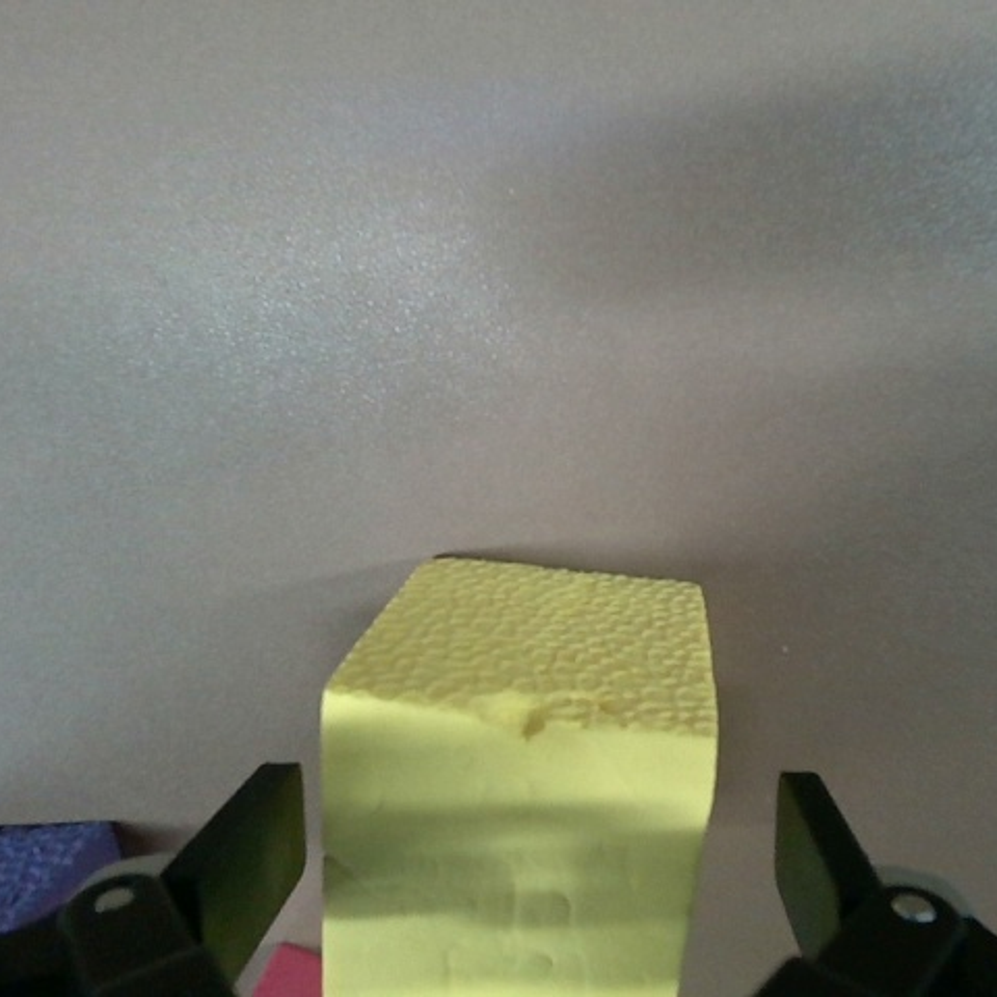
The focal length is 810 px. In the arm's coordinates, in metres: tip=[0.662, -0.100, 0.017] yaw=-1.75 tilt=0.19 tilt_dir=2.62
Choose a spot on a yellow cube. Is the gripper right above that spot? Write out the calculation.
Yellow cube: pixel (524, 811)
Going straight down, the gripper lands at: (541, 811)
Error right in the picture ≈ 0.002 m
Error up in the picture ≈ 0.028 m
Picture right, in the arm's axes = (cos(yaw), sin(yaw)) = (cos(-1.75), sin(-1.75)) = (-0.178, -0.984)
Picture up, in the arm's axes = (-sin(yaw), cos(yaw)) = (0.984, -0.178)
Move = error right × picture right + error up × picture up = 0.002 × (-0.178, -0.984) + 0.028 × (0.984, -0.178) = (0.027, -0.007) m
Goal = tip + move = (0.662, -0.100) + (0.027, -0.007) = (0.689, -0.107) m
Length of the move = √(0.027² + (-0.007)²) = 0.028 m
Lined up (within 0.02 m)? 0.028 ≥ 0.02, so no
